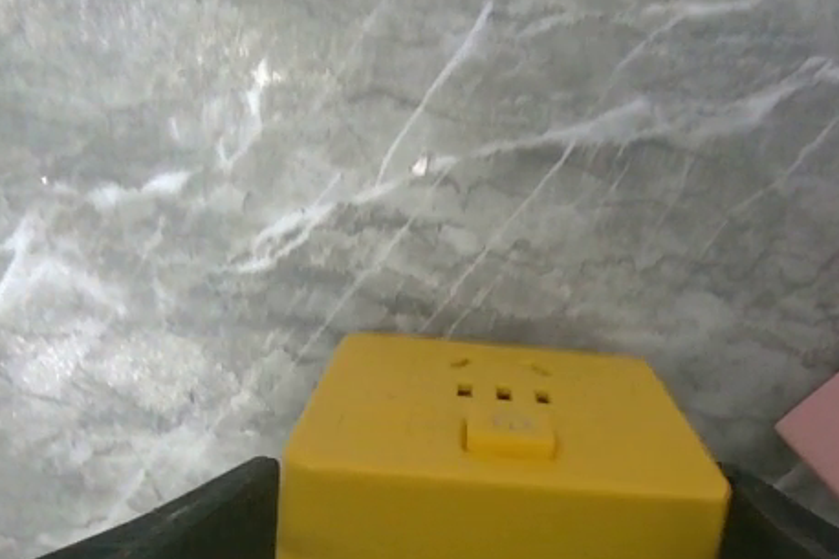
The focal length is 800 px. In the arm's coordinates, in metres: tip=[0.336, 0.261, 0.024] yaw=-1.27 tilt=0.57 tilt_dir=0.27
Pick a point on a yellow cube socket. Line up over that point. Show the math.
Yellow cube socket: pixel (506, 492)
Going straight down, the gripper lands at: (493, 477)
Gap right in the image ≈ 0.004 m
Gap up in the image ≈ 0.019 m
Image right, in the arm's axes = (cos(yaw), sin(yaw)) = (cos(-1.27), sin(-1.27)) = (0.296, -0.955)
Image up, in the arm's axes = (-sin(yaw), cos(yaw)) = (0.955, 0.296)
Move = gap right · image right + gap up · image up = 0.004 · (0.296, -0.955) + 0.019 · (0.955, 0.296) = (0.019, 0.002) m
Target = tip + move = (0.336, 0.261) + (0.019, 0.002) = (0.355, 0.263) m
Length of the move = √(0.019² + 0.002²) = 0.019 m
Lined up before the move (within 0.02 m)? 0.019 < 0.02, so yes
